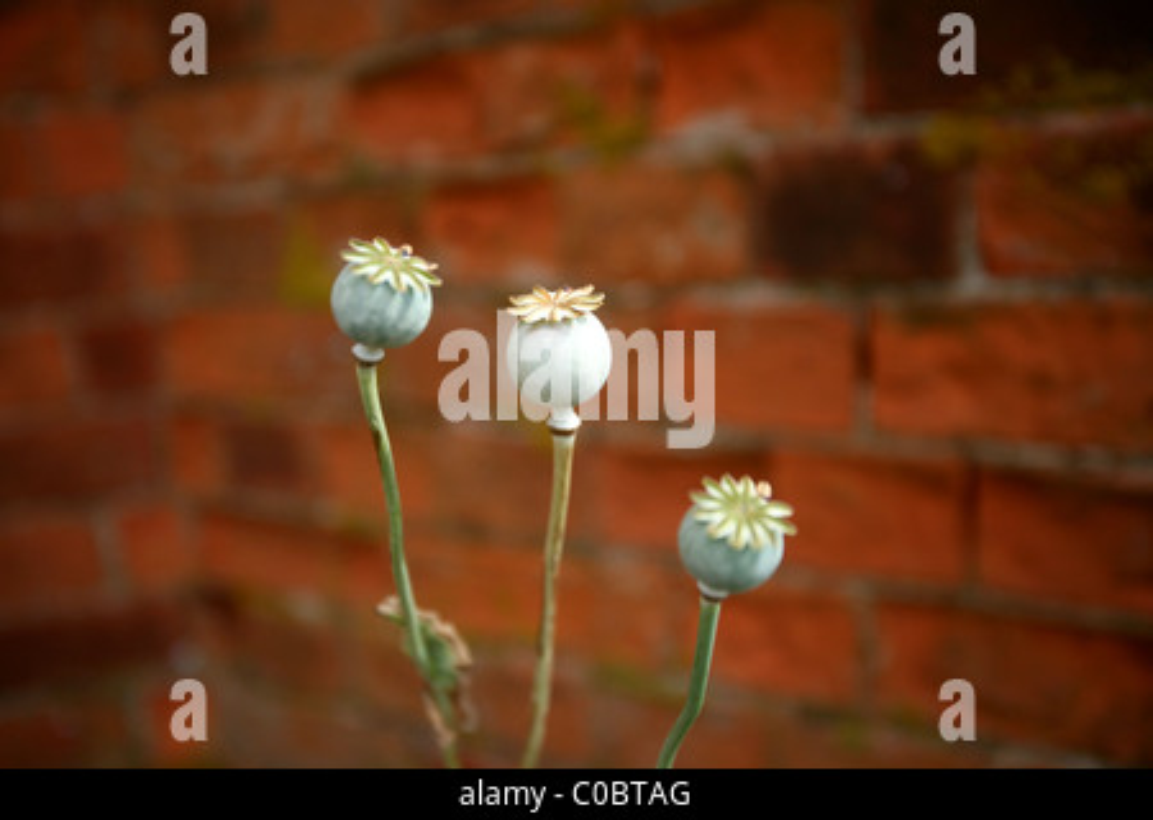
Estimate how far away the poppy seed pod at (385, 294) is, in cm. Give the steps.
Edges: (382, 238), (382, 351)
Actual span ~ 3.1 cm
Span in the image = 351 - 238 = 113 px
Focal length ~ 920 px
Depth = focal length * actual span / span in the image = 920 * 3.1 / 113 = 25.2 cm
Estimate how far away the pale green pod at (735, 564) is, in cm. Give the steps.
Edges: (676, 536), (781, 563)
Actual span ~ 3.0 cm
Span in the image = sqrt((781 - 676)**2 + (563 - 536)**2) = 108 px
Depth = focal length * actual span / span in the image = 920 * 3.0 / 108 = 25.6 cm
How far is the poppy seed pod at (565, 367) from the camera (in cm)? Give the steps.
Edges: (558, 288), (559, 430)
Actual span ~ 3.9 cm
Span in the image = sqrt((559 - 558)**2 + (430 - 288)**2) = 142 px
Depth = focal length * actual span / span in the image = 920 * 3.9 / 142 = 25.3 cm
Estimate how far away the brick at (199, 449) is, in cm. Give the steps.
Edges: (197, 416), (197, 493)
Actual span ~ 7.0 cm
Span in the image = 493 - 416 = 77 px
Depth = focal length * actual span / span in the image = 920 * 7.0 / 77 = 83.6 cm
